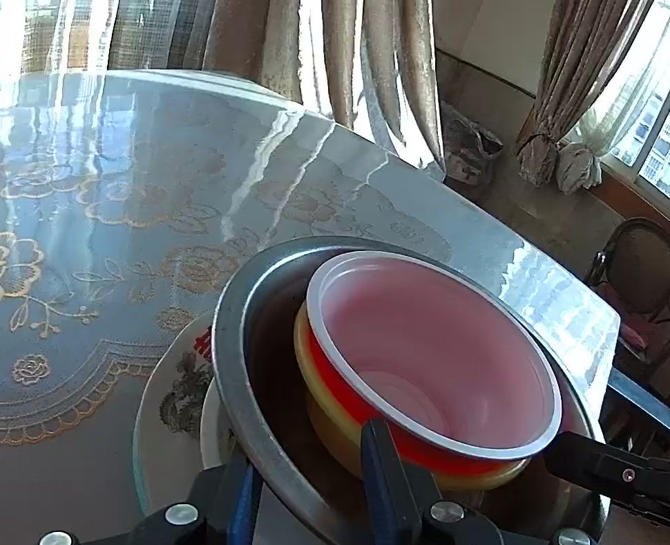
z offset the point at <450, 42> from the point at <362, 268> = 193.0 cm
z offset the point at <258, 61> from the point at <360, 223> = 64.2 cm
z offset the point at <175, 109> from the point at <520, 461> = 44.6 cm
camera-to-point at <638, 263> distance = 171.9 cm
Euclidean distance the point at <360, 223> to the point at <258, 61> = 87.5 cm
